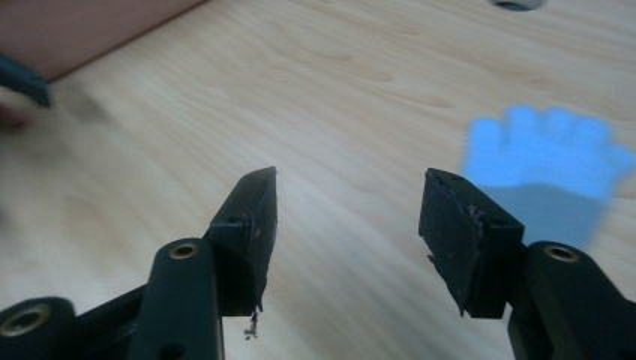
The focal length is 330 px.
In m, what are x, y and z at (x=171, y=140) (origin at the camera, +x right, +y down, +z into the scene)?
(-0.106, -0.029, 0.236)

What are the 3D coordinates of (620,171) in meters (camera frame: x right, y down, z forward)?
(0.170, -0.004, 0.181)

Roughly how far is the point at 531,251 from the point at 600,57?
0.273 m

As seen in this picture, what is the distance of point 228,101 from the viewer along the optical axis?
254 mm

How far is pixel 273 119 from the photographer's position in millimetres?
239

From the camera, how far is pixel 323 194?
0.654ft

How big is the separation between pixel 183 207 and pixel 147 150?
0.202 feet

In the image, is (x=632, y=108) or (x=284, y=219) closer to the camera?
(x=284, y=219)

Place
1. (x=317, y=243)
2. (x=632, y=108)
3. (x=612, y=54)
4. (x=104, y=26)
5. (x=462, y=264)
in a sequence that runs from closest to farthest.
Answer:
(x=462, y=264)
(x=317, y=243)
(x=632, y=108)
(x=612, y=54)
(x=104, y=26)

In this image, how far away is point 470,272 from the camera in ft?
0.240

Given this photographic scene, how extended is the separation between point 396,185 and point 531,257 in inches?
5.26

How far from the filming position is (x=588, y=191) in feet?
0.563

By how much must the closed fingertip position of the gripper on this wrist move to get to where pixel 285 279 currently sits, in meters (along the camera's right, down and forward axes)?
(-0.025, 0.046, 0.059)

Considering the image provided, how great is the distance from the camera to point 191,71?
0.921ft

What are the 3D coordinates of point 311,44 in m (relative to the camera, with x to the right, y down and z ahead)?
(-0.005, -0.120, 0.288)

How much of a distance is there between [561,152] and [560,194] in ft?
0.109

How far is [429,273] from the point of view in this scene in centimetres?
16.7

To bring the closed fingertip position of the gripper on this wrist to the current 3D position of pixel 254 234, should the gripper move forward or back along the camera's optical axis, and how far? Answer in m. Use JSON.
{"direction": "back", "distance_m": 0.038}

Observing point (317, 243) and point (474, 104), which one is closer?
point (317, 243)

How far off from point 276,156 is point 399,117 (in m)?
0.091

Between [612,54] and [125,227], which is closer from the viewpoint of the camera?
[125,227]

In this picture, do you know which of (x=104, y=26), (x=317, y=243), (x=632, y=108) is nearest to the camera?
(x=317, y=243)

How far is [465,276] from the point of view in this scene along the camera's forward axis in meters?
0.075

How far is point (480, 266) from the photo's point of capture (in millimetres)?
71

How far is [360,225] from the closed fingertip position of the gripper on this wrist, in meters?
0.077

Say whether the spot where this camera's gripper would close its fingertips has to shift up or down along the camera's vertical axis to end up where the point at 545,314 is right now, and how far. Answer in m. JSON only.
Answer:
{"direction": "down", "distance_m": 0.017}

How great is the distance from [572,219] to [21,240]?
1.021 ft
